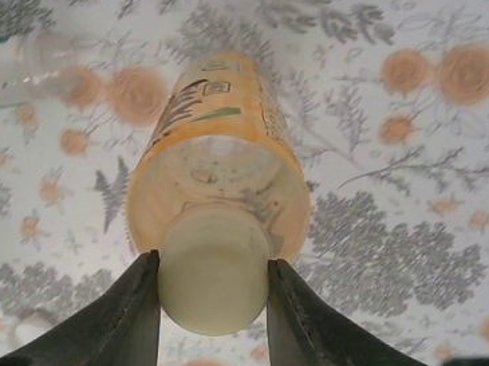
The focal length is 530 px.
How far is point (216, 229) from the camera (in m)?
0.141
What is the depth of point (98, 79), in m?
0.352
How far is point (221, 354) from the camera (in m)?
0.431
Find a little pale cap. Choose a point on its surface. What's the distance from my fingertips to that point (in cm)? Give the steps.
Where the fingertips would meet: at (214, 265), depth ≈ 14.9 cm
Little pale cap: at (213, 280), depth ≈ 13.7 cm
Ahead = object depth − fingertip depth = 13.7 − 14.9 = -1.2 cm
Right of the fingertips ≈ 0.0 cm
Down from the fingertips ≈ 0.2 cm
Straight-line distance = √(ahead² + right² + down²) = √((-1.2)² + 0.0² + 0.2²) = 1.2 cm
